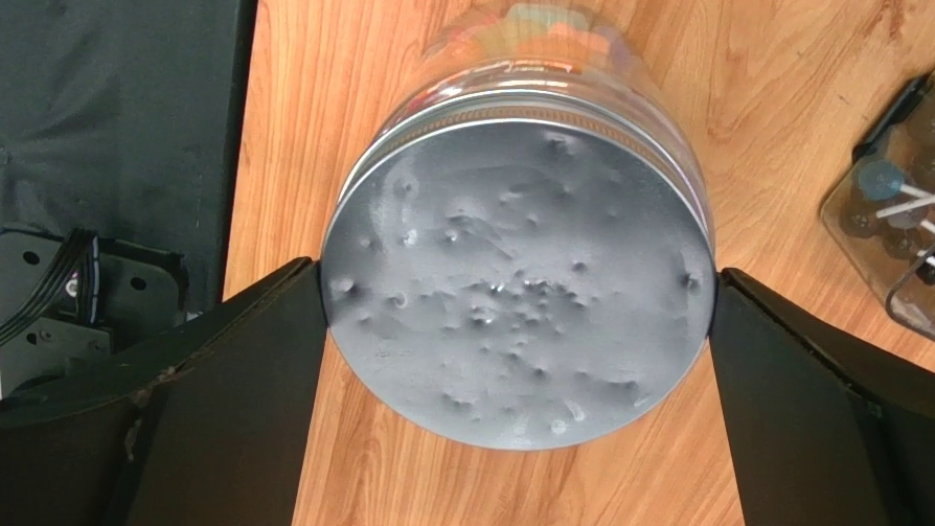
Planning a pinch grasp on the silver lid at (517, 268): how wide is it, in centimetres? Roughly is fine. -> 8
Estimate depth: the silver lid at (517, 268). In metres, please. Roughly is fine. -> 0.13
